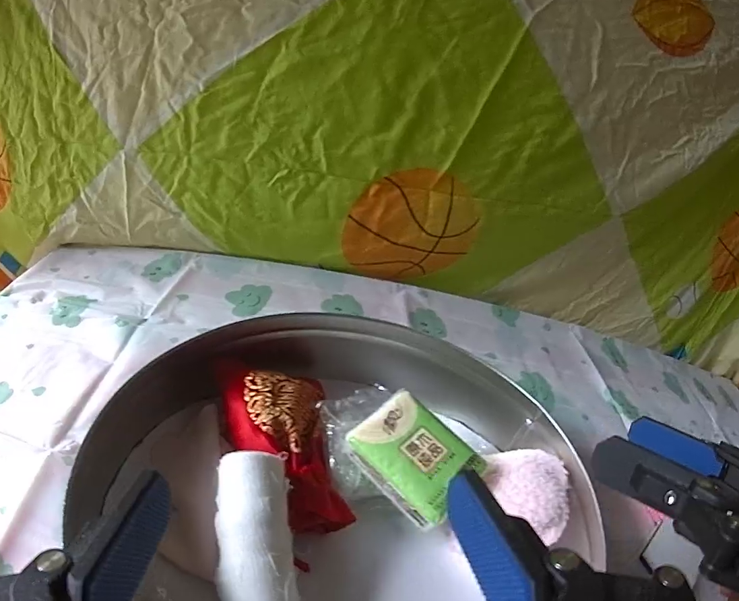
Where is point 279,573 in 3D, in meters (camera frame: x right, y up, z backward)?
(-0.035, -0.115, -0.144)

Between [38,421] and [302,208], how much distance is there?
318 millimetres

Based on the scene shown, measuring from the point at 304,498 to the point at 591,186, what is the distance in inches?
17.25

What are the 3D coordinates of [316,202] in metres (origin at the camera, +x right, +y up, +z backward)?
(-0.053, 0.102, -0.417)

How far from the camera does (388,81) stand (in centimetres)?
35.3

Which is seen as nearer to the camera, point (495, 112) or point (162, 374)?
point (162, 374)

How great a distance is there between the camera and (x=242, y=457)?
168 mm

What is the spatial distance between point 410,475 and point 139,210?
398 mm

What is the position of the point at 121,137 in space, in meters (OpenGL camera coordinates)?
(-0.249, 0.184, -0.354)

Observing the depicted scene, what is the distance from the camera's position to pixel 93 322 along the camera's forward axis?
0.313 m

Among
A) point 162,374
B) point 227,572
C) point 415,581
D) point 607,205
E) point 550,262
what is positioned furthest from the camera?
point 550,262

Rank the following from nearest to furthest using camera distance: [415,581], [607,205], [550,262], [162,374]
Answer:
[415,581], [162,374], [607,205], [550,262]

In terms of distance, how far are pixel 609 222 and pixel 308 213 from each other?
0.364 meters

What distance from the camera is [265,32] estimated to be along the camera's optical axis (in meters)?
0.320

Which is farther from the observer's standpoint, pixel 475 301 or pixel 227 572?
pixel 475 301

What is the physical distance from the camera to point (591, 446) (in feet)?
1.052

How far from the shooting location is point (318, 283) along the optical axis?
45.3 centimetres

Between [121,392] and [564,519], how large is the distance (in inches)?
9.37

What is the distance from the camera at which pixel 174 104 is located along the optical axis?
1.134ft

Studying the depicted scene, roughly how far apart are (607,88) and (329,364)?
0.414 meters

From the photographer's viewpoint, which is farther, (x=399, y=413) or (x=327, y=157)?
(x=327, y=157)

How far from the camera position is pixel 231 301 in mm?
393

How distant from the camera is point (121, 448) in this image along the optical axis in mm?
180
